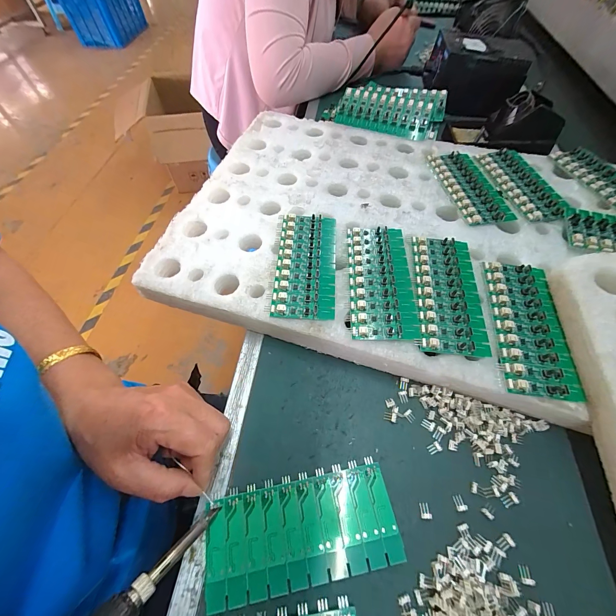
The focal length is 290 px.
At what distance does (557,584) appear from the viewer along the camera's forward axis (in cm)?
20.5

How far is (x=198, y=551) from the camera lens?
0.216 m

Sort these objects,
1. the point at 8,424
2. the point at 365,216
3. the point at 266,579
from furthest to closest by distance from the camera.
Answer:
the point at 365,216 > the point at 266,579 > the point at 8,424

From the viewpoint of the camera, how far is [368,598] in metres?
0.203

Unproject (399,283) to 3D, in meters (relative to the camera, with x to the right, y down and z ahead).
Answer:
(0.094, -0.025, 0.296)

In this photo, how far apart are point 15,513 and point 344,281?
286 millimetres

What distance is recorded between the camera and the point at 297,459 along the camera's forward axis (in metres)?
0.248

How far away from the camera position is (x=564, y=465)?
24.5 cm

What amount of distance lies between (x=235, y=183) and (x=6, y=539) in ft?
1.242

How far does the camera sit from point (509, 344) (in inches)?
10.24

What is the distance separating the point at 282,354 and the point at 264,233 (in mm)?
144

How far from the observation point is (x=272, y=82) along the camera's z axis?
0.527 m

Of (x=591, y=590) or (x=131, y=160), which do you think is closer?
(x=591, y=590)

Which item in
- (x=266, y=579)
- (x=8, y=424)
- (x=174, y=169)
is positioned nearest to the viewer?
(x=8, y=424)

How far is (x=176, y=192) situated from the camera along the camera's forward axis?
1.620 meters

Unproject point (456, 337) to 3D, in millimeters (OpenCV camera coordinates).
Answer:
(137, 27, 267)

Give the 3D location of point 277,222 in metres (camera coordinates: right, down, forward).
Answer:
(-0.036, -0.102, 0.346)

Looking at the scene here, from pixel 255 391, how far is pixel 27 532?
16.9cm

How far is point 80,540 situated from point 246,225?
0.317 meters

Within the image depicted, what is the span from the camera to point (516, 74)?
48.8cm

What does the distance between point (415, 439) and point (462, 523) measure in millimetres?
64

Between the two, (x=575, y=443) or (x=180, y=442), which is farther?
(x=575, y=443)

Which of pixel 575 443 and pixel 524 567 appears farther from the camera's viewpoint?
pixel 575 443
